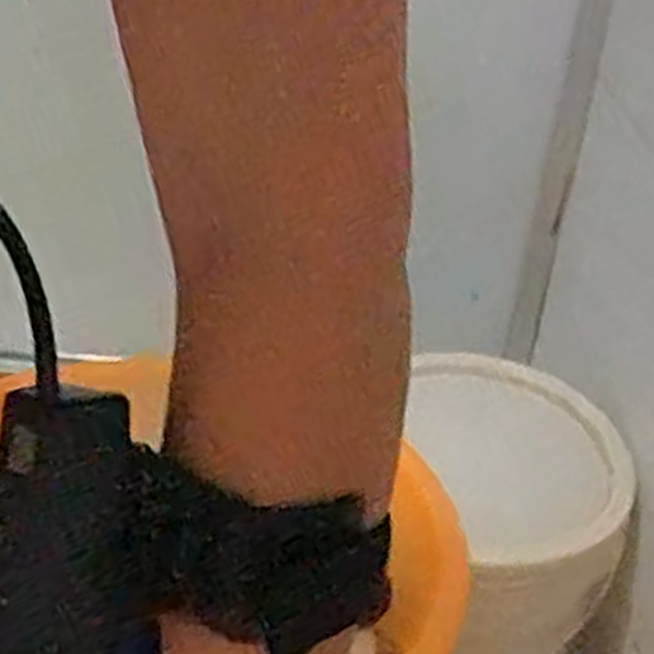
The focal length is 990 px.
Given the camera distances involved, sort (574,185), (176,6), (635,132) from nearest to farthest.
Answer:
(176,6) < (635,132) < (574,185)

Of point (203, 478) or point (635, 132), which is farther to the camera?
point (635, 132)

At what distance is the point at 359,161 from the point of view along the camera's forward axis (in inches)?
9.42

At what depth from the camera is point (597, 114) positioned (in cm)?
93.3

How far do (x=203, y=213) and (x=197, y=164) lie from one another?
0.48 inches

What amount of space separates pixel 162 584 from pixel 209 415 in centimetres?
4.5

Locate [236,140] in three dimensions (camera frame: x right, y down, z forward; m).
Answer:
(-0.021, -0.045, 0.243)

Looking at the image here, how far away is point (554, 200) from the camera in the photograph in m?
1.012

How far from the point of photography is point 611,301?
0.863 m

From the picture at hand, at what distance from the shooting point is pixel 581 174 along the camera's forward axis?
96.7 cm

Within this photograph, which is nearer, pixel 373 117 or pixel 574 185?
pixel 373 117

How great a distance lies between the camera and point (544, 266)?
1.028 meters

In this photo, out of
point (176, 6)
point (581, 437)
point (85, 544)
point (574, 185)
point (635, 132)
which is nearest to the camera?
point (176, 6)

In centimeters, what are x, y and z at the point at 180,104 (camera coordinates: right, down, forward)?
(-3.4, -5.3, 24.2)

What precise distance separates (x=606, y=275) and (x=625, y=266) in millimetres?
41

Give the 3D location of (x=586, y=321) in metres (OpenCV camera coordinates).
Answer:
(0.244, -0.006, 0.912)

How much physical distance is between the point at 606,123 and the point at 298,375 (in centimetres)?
74.4

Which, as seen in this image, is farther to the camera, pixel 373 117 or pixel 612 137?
pixel 612 137

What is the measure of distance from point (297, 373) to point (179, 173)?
0.186ft

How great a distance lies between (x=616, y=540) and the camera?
70.1 centimetres

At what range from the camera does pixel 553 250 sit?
1.016m

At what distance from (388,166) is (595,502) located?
0.543m

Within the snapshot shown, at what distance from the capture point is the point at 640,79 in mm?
841
